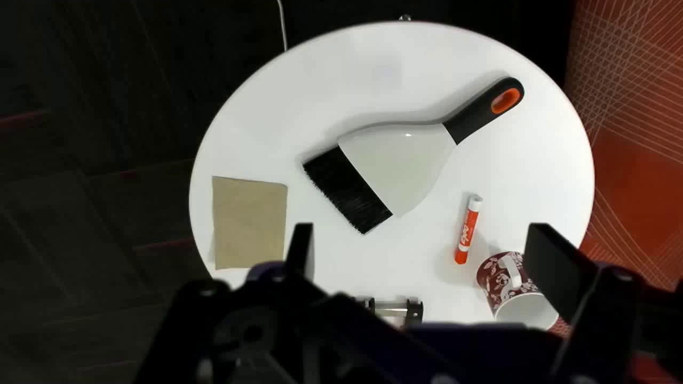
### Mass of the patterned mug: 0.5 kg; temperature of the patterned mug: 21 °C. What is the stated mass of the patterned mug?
0.5 kg.

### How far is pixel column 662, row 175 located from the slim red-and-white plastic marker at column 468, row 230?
0.626 m

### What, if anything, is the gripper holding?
The gripper does not appear to be holding anything.

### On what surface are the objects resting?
A round white tabletop.

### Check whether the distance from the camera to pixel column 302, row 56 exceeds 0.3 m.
yes

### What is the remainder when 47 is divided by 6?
The remainder is 5.

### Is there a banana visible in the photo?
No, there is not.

